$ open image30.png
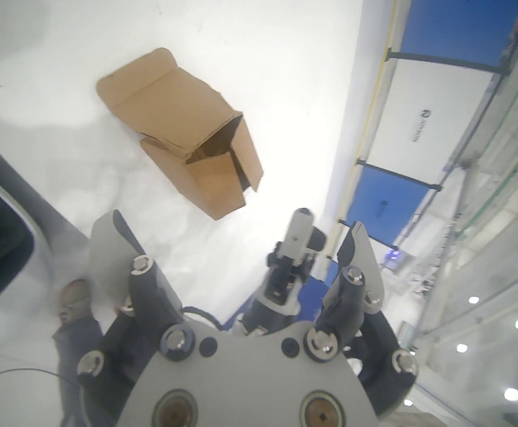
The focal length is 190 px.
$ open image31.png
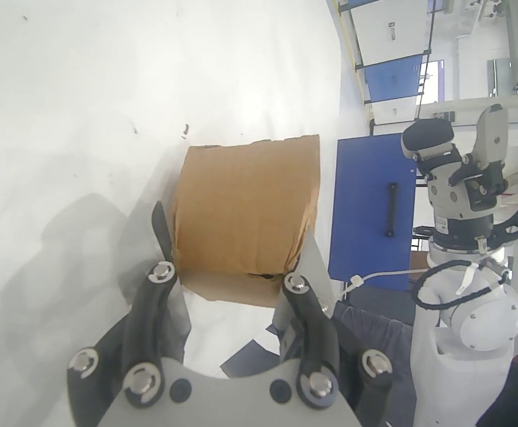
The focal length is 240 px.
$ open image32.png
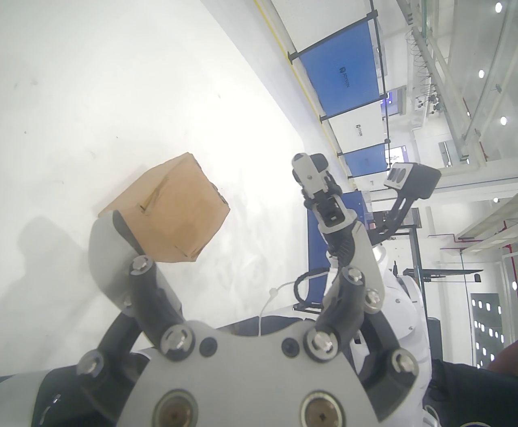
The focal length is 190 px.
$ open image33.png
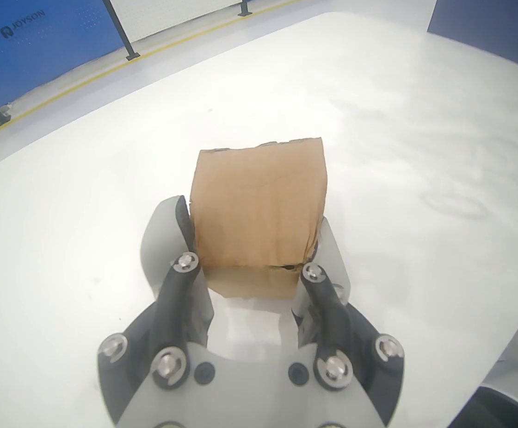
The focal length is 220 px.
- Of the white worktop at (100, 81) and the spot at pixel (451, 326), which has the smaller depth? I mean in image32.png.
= white worktop at (100, 81)
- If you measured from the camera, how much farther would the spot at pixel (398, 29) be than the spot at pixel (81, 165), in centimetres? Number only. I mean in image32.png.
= 347.1
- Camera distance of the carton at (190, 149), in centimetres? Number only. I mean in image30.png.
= 14.9
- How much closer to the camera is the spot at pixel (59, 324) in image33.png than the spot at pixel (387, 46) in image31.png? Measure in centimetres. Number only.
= 374.4
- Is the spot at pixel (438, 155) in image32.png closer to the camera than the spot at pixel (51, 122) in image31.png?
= no
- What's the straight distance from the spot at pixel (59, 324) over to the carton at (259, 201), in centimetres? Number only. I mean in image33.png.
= 22.1
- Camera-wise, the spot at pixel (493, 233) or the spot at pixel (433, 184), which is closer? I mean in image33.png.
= spot at pixel (493, 233)
